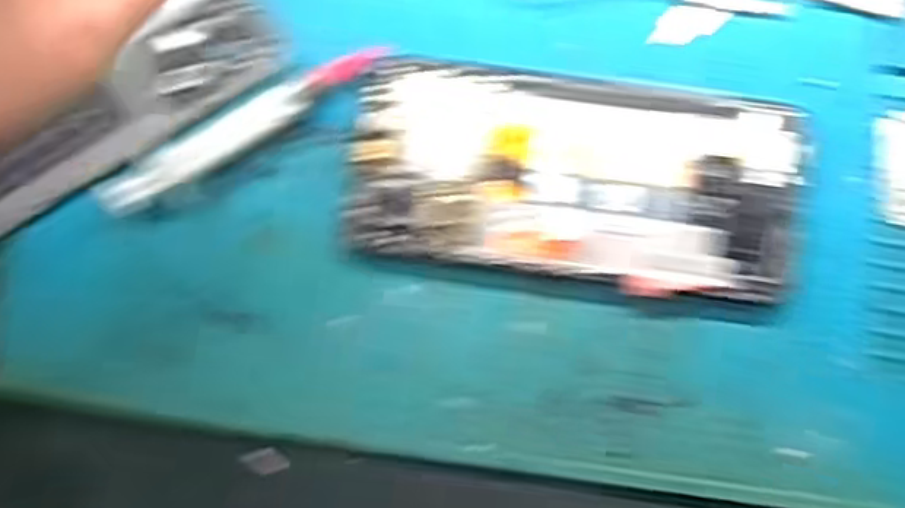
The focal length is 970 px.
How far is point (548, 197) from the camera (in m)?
0.344
